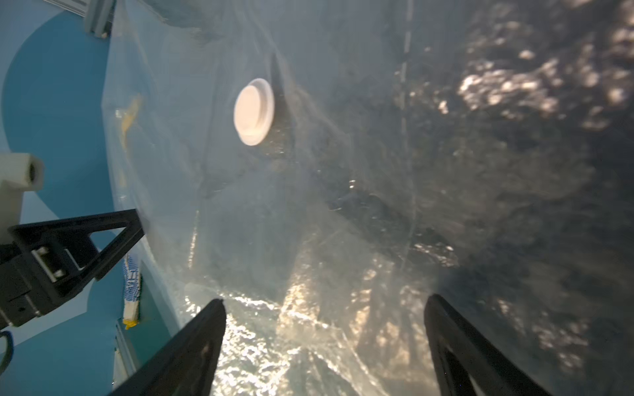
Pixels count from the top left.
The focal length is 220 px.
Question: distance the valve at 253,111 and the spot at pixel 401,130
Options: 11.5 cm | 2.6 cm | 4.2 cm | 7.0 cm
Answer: 11.5 cm

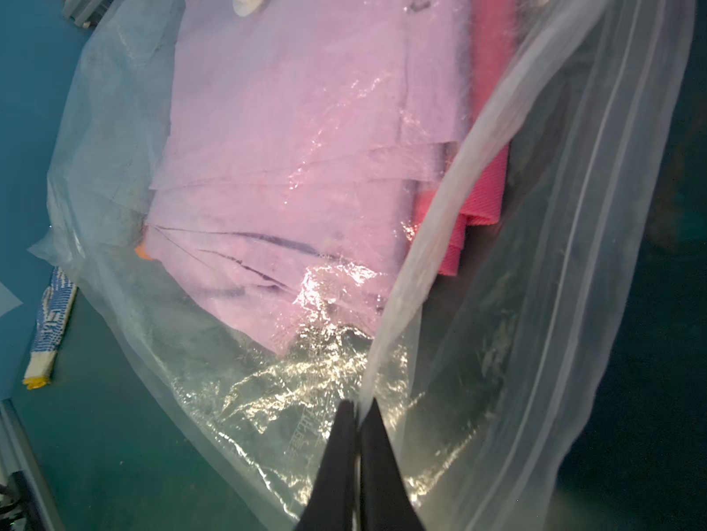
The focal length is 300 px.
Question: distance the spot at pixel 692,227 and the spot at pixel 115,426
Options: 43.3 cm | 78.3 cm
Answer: 43.3 cm

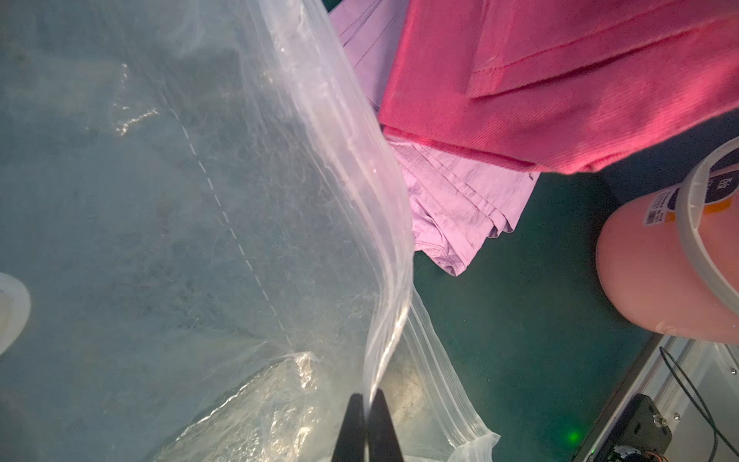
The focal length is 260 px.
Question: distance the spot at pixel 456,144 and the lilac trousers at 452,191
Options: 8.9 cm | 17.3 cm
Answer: 8.9 cm

